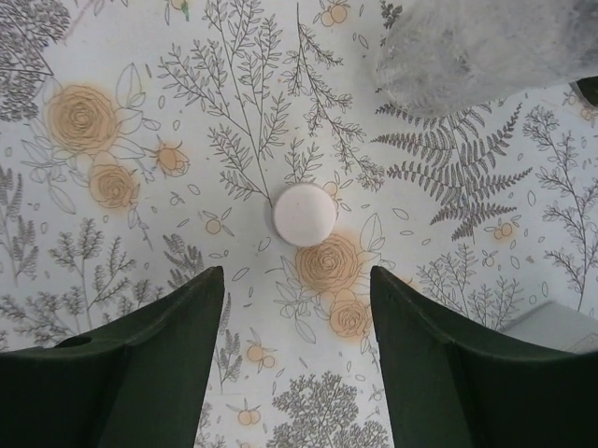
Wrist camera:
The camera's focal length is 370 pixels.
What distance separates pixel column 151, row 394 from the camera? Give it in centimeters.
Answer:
7.9
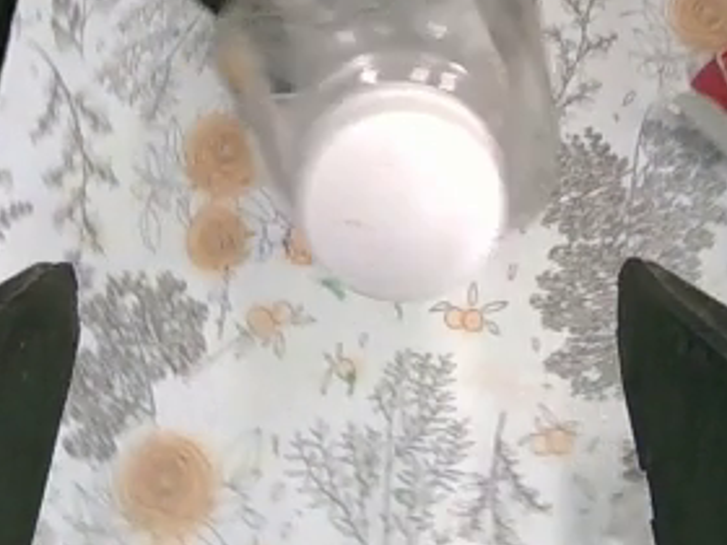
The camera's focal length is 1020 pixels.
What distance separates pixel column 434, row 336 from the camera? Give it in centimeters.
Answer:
44.5
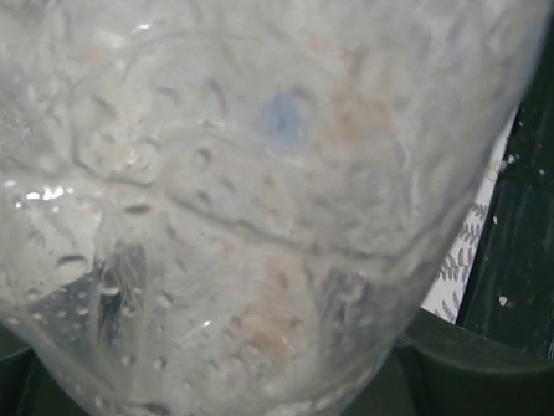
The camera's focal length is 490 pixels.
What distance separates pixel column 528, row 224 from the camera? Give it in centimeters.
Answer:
34.2
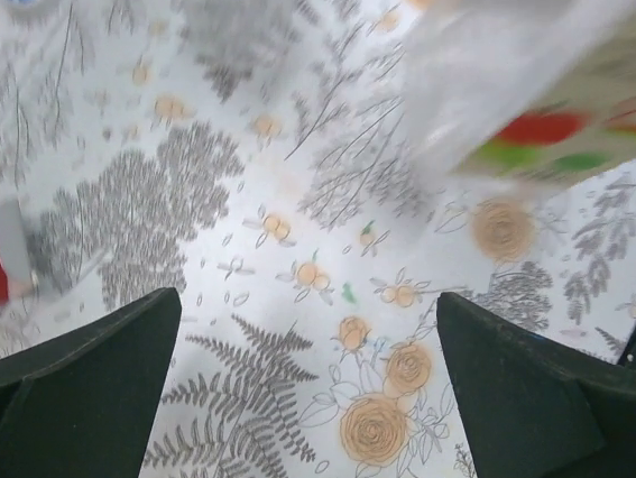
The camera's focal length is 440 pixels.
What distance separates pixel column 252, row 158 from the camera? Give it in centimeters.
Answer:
26.6
